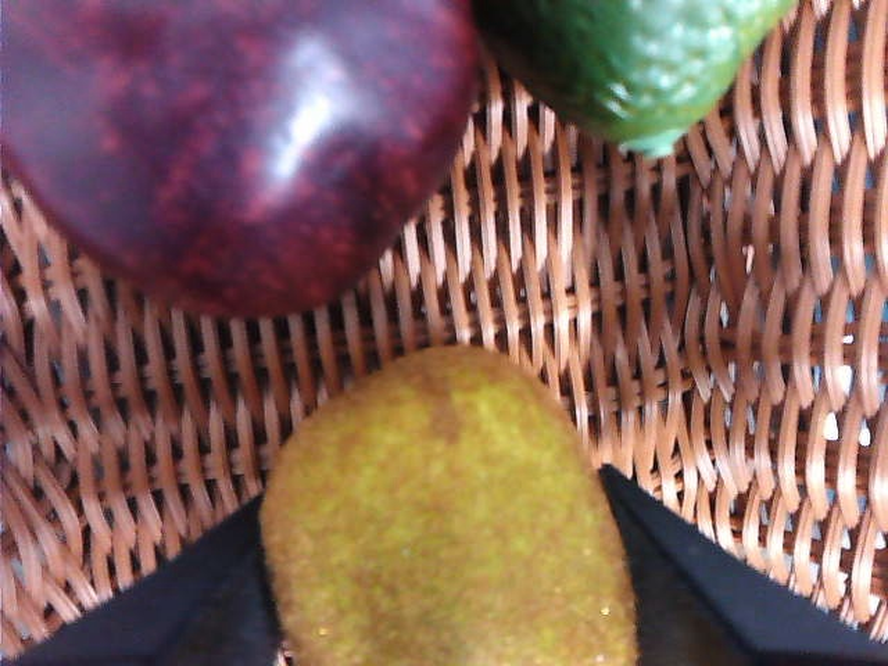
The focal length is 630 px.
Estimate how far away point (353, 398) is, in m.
0.097
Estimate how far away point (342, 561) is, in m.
0.082
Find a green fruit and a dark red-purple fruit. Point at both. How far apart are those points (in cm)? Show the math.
Green fruit: at (439, 530), depth ~ 8.1 cm
Dark red-purple fruit: at (236, 151), depth ~ 6.2 cm
Difference in the image plane ~ 4.7 cm
Depth difference = 8.1 - 6.2 = 1.9 cm
Straight-line distance = sqrt(difference in the image plane**2 + depth difference**2) = sqrt(4.7**2 + 1.9**2) = 5.1 cm
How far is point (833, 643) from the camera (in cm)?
6.8
